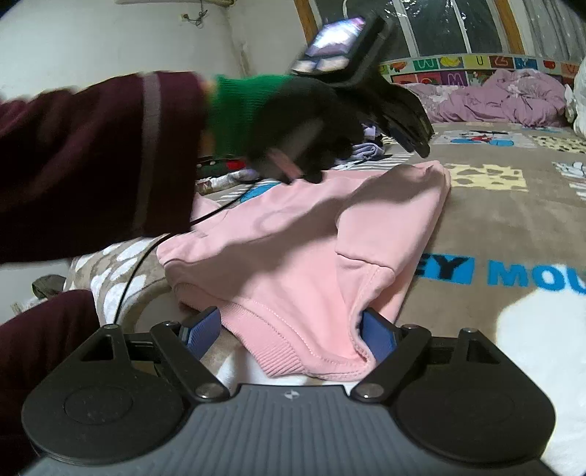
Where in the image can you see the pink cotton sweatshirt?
[293,238]

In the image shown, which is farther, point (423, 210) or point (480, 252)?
point (423, 210)

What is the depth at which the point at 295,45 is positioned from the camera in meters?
1.775

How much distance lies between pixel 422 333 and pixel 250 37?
272.1 centimetres

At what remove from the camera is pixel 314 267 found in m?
0.214

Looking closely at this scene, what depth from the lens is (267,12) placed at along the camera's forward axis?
1.704 meters

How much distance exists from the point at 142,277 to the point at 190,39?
2.384 metres

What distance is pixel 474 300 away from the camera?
140 mm

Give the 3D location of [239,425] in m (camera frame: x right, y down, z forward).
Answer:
(-0.010, 0.036, 0.045)

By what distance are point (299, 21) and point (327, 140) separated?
2.227m

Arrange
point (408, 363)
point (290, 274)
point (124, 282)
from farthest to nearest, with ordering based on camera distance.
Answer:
point (124, 282)
point (290, 274)
point (408, 363)

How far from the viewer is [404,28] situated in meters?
1.244

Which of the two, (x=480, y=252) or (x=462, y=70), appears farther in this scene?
(x=462, y=70)

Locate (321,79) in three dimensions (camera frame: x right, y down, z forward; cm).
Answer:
(2.4, -12.6, 17.8)

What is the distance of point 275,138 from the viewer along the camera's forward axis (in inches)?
7.26

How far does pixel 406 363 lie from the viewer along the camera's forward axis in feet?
0.220

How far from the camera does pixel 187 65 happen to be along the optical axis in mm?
1754
